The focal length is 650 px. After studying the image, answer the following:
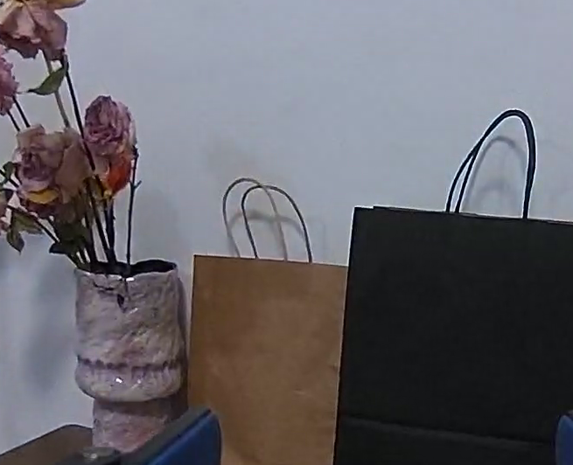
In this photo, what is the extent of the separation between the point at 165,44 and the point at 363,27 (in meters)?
0.263

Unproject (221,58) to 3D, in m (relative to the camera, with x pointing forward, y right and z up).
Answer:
(0.769, -0.082, 0.210)

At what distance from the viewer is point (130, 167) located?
57.7cm

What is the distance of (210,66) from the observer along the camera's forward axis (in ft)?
2.546

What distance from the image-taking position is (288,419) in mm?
665

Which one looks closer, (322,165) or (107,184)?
(107,184)

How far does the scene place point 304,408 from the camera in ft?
2.157

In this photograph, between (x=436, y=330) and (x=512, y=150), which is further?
(x=512, y=150)

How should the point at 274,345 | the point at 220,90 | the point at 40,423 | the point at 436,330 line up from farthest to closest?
the point at 40,423, the point at 220,90, the point at 274,345, the point at 436,330

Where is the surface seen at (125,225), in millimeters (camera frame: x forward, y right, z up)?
(818, -207, 10)

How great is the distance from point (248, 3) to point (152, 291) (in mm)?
355

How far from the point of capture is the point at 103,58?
84.7 centimetres

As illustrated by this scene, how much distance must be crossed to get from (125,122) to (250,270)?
21.2 cm

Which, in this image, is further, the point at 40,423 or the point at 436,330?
the point at 40,423

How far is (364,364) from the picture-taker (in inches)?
23.54

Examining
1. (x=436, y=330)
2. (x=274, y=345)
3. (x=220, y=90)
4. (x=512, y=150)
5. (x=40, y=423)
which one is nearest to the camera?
(x=436, y=330)

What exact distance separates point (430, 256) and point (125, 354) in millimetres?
358

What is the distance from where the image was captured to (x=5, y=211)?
0.695 m

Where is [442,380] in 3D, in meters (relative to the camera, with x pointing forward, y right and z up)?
(0.564, 0.139, -0.134)

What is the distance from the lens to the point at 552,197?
0.619 meters

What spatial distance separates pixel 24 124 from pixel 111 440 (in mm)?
480

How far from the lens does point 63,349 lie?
0.906m

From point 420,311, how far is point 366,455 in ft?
0.499
